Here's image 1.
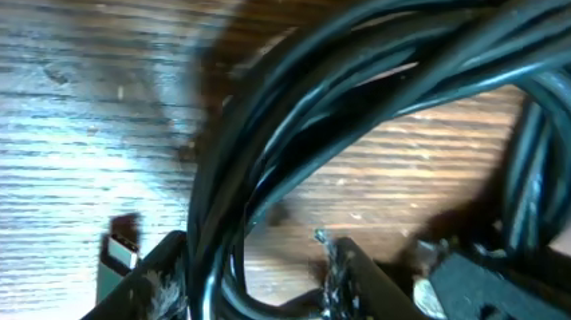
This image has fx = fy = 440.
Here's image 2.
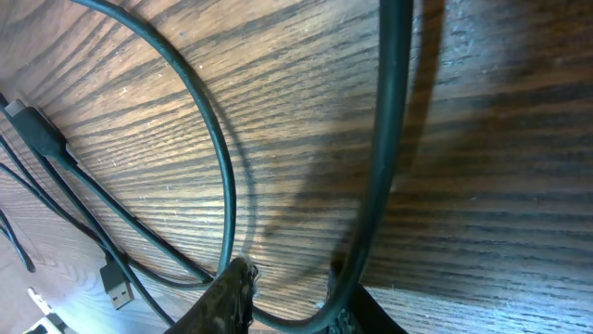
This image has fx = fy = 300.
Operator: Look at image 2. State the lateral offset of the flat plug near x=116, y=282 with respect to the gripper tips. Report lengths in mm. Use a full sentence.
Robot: Compared with the fingertips, the flat plug near x=116, y=282 sits off to the side by 123 millimeters to the left.
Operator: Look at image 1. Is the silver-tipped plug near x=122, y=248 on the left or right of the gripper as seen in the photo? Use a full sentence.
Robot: To line up with the silver-tipped plug near x=122, y=248, the gripper must shift left.
